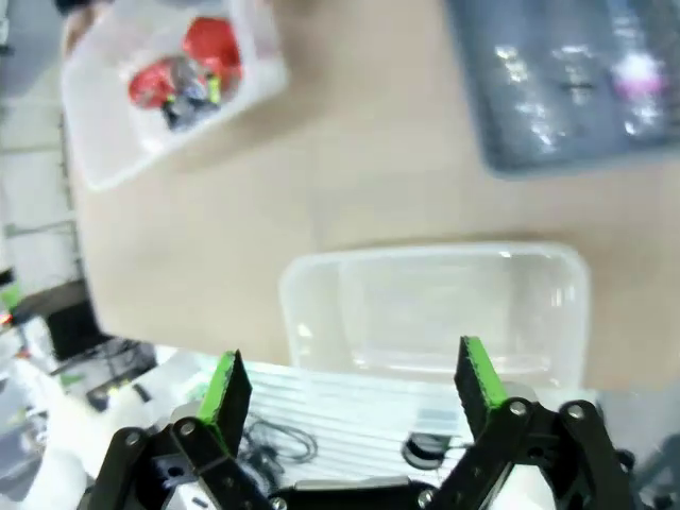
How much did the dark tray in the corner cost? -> I can't tell its price from a photo.
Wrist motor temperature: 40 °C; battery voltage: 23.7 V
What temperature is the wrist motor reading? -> 40 °C
Of the point at x=383, y=380 and the point at x=502, y=339, is the latter farther from the camera? Answer yes or no. -> no
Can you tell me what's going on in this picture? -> A black gripper with two fingers is held over the edge of a tan table that has an empty clear container, a translucent bin with red and other colourful items inside, and a dark tray holding some shiny things.
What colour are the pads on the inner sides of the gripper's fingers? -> They are bright green.
